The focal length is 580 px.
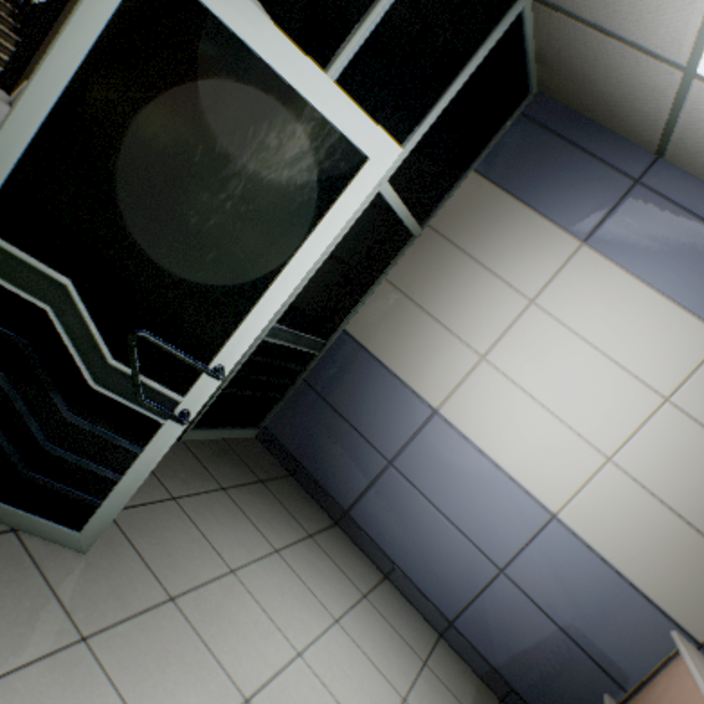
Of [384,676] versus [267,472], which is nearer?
[384,676]

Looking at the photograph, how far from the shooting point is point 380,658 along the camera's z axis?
3202mm

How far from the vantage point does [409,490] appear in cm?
415

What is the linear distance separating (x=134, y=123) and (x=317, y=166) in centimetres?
60

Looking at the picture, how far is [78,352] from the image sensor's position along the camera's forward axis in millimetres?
1897

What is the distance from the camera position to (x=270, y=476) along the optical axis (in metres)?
4.16

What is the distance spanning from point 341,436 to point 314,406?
32 cm

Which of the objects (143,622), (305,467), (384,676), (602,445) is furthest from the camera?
(305,467)

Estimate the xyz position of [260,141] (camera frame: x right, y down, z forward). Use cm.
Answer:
(-30, -68, 183)

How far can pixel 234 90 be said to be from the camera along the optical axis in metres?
1.74

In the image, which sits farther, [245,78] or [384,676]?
[384,676]

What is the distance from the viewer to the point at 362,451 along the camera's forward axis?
14.1 feet

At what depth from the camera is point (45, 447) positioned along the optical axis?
6.55 ft

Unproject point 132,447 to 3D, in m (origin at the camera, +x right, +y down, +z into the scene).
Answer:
(-0.83, 0.36, 2.11)

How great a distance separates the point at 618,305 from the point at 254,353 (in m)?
2.36

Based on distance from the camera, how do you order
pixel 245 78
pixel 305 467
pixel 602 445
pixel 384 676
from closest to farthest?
1. pixel 245 78
2. pixel 384 676
3. pixel 602 445
4. pixel 305 467

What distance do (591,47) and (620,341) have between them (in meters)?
1.74

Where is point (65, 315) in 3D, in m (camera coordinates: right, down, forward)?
(-0.95, -0.12, 1.83)

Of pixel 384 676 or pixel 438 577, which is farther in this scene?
pixel 438 577

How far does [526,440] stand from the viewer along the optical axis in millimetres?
3941

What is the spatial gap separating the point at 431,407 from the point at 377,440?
46cm

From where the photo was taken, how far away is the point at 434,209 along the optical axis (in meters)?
4.27

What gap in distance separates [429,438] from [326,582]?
4.06 feet
